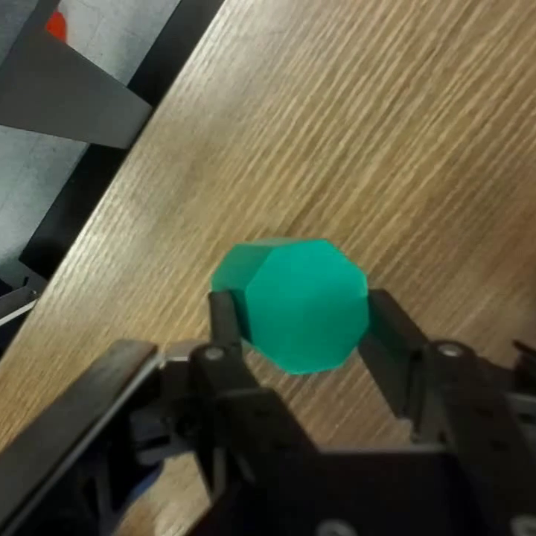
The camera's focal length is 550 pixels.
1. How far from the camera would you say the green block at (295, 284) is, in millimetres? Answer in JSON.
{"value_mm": 161}
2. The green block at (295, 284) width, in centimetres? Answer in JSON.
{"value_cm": 5.2}
